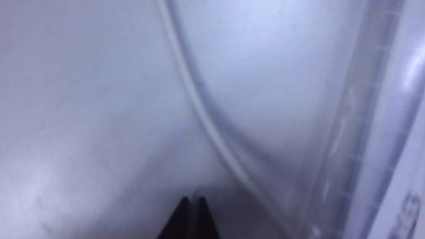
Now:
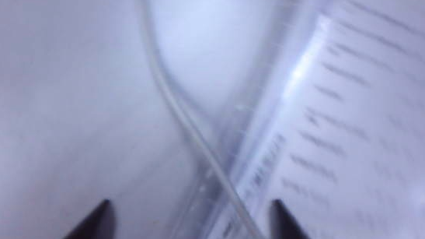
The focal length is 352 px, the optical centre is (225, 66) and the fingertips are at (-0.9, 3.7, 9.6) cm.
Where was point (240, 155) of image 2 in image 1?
[348, 232]
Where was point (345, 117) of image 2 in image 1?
out of view
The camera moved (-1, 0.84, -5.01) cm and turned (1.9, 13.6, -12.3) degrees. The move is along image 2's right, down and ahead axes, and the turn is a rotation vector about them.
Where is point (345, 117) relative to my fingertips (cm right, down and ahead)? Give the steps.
In image 1: out of view, so can't triangulate
Estimated depth ≈ 15.6 cm
Right of the camera = (x − centre x) × depth ÷ focal length = (345 − 225) × 15.6 ÷ 352 = 5.3 cm
Down from the camera = (y − centre y) × depth ÷ focal length = (117 − 66) × 15.6 ÷ 352 = 2.3 cm
From the fingertips = (right, down, depth) − fingertips = (5.3, 2.3, 15.6) − (-0.9, 3.7, 9.6) = (6.2, -1.4, 6.0) cm
Between the fingers? no
